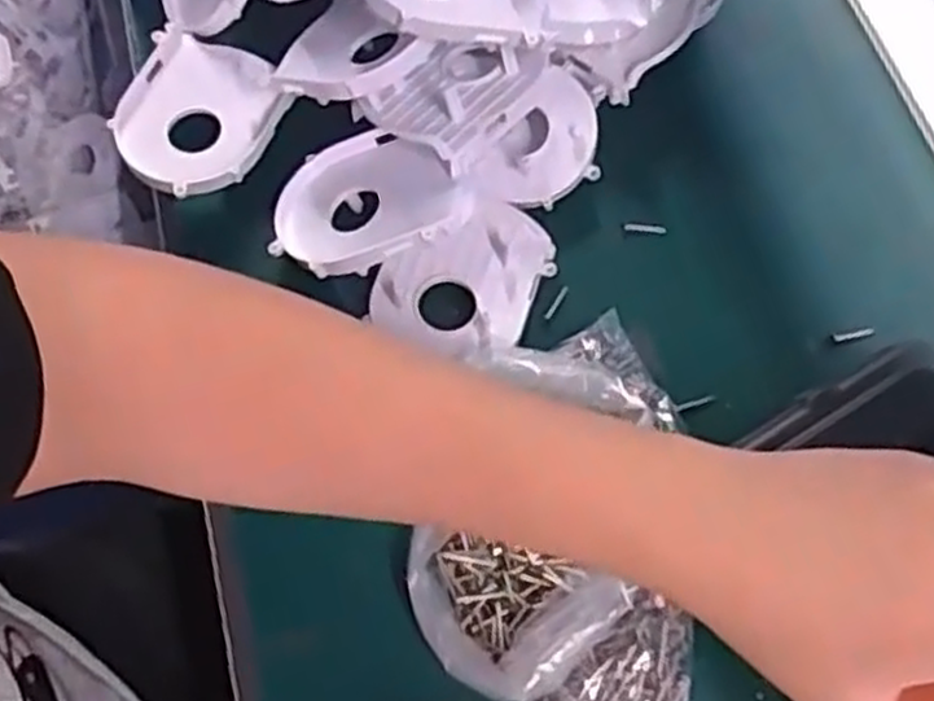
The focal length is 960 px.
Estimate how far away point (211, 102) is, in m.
0.417
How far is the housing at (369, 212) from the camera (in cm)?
39.4
